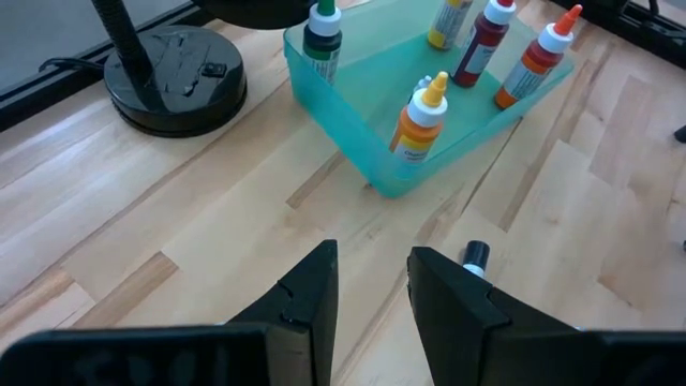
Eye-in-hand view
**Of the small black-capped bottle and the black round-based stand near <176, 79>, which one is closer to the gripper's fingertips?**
The small black-capped bottle.

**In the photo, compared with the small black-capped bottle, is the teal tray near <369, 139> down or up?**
Up.

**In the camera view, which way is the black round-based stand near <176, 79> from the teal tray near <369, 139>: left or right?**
Left.

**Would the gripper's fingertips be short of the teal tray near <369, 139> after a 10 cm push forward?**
Yes.

